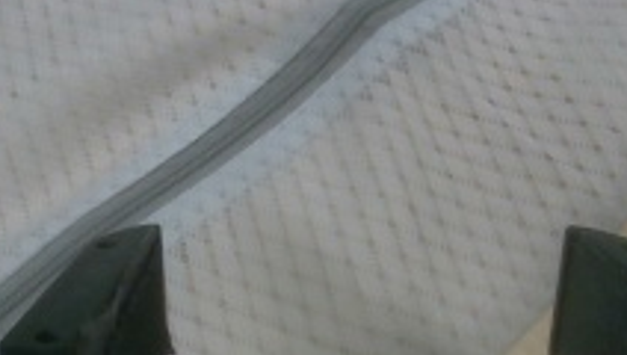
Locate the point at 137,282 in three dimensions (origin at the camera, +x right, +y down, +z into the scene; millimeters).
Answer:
(-23, 14, 82)

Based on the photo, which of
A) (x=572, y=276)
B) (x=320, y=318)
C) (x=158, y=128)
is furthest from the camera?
(x=158, y=128)

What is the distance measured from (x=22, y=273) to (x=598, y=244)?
0.127 m

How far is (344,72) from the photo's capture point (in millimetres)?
169

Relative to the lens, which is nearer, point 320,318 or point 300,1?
point 320,318

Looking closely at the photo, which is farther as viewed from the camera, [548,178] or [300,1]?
[300,1]

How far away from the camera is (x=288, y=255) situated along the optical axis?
15.0 cm

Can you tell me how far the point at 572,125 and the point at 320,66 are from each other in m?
0.065

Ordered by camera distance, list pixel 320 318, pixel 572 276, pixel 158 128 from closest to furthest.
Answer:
pixel 572 276, pixel 320 318, pixel 158 128

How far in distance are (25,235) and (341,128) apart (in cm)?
8.3

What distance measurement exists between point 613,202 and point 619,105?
0.088ft

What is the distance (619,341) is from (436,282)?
2.44 inches

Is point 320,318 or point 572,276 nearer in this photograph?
point 572,276

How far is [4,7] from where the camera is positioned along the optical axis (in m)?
0.190

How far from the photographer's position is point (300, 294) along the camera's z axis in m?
0.145

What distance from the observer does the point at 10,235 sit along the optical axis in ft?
0.517

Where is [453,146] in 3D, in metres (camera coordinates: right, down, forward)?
(0.034, -0.007, 0.159)

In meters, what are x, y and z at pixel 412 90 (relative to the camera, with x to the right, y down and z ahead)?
(0.025, -0.022, 0.164)

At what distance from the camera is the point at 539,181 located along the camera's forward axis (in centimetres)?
15.4

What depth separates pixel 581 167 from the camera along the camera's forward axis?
0.511ft

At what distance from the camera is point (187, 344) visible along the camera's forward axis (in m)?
0.142

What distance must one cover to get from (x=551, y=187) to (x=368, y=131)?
0.150 feet

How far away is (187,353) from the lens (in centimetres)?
14.1
